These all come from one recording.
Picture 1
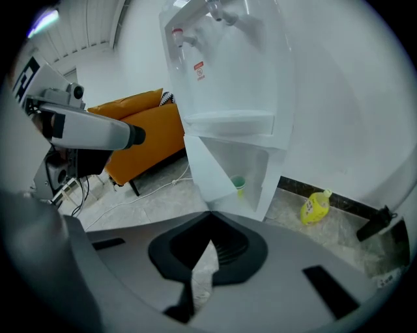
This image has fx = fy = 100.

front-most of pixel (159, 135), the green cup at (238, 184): The green cup at (238, 184).
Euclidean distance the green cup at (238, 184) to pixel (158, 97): 80.9cm.
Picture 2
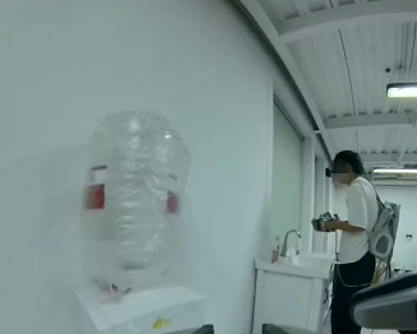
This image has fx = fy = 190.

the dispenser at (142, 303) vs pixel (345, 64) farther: Pixel (345, 64).
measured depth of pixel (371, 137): 308.1cm.
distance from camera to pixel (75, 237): 50.3cm.
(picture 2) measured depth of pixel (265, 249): 134.3cm.
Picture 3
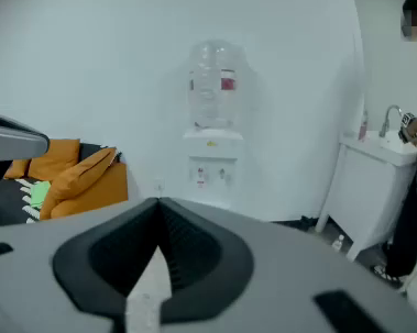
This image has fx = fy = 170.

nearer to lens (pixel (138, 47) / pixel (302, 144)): Pixel (138, 47).
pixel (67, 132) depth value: 105.1cm.
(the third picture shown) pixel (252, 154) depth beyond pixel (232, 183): 23.8cm.
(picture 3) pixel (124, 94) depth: 96.1cm.
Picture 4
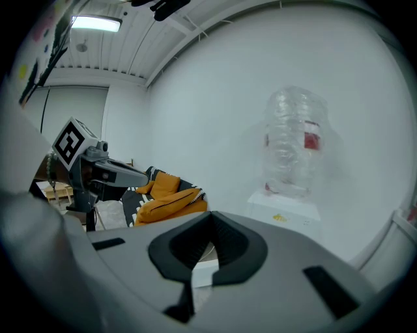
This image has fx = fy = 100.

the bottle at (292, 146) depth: 29.6cm.
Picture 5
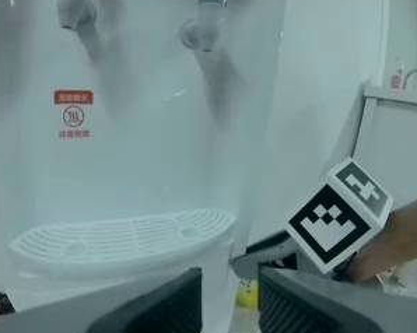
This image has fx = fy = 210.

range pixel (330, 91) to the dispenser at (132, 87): 75.0cm.
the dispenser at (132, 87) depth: 18.7cm.
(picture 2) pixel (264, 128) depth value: 156.8cm.
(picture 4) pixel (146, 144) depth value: 212.1cm.
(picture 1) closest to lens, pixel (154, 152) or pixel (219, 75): Pixel (219, 75).
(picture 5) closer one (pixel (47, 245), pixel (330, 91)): Pixel (47, 245).
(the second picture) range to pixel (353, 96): 233.0cm.
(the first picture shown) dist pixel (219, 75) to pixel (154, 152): 68.1cm.
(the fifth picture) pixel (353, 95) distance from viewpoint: 75.6cm.
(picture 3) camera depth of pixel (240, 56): 75.4cm.
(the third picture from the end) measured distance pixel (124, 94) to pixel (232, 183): 90.6cm.
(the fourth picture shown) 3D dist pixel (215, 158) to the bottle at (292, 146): 60.0cm.
